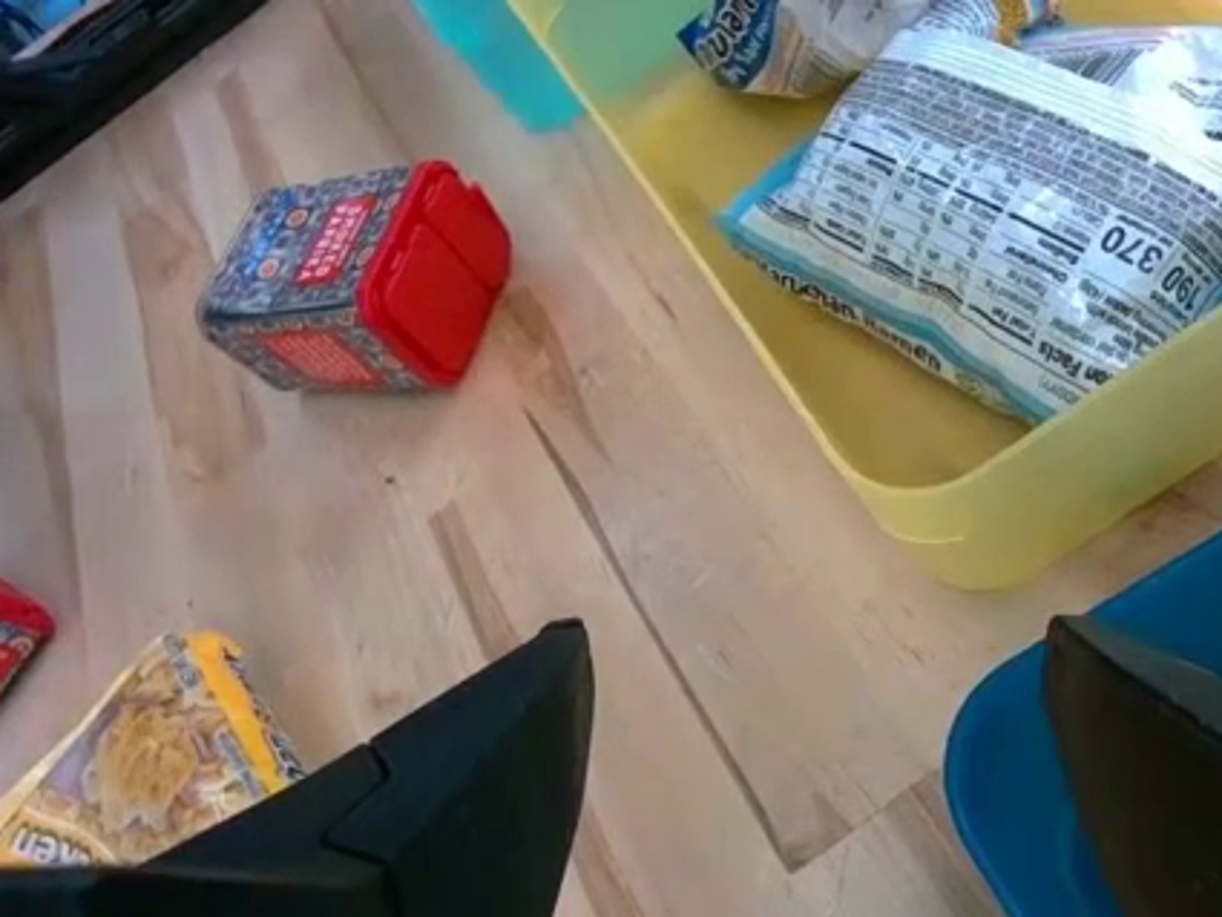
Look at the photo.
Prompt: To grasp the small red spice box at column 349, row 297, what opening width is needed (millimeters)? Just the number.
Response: 96

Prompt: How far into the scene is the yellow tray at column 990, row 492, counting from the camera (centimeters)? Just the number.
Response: 16.3

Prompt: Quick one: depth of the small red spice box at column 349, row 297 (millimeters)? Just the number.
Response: 281

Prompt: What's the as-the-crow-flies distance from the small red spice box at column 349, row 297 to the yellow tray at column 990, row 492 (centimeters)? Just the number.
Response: 21.0

